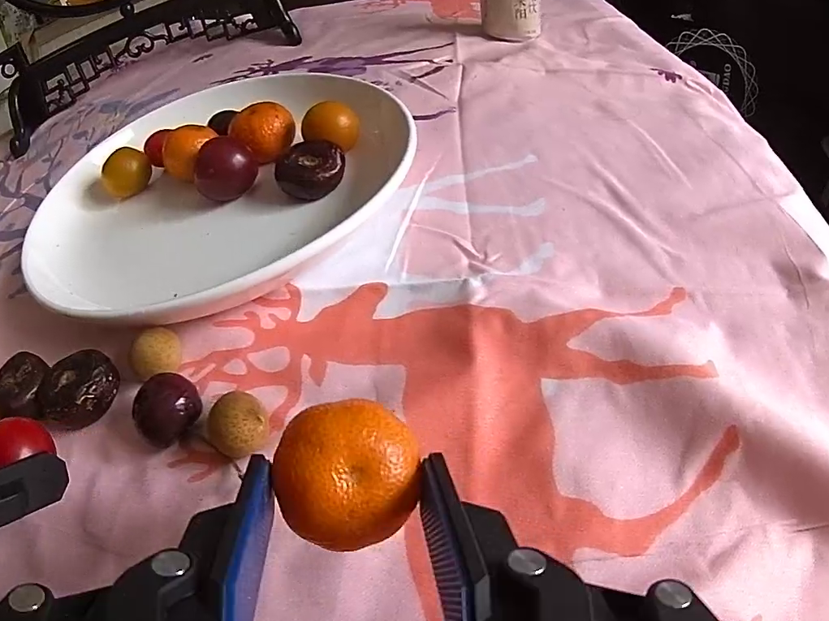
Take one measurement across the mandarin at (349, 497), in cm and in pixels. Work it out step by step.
Physical size ≈ 3.8 cm
Edge pixels: (342, 400), (354, 551)
Size in pixels = √((354 - 342)² + (551 - 400)²) = 151 px
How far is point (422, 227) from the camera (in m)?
0.26
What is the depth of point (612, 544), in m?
0.14
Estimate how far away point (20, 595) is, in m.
0.06
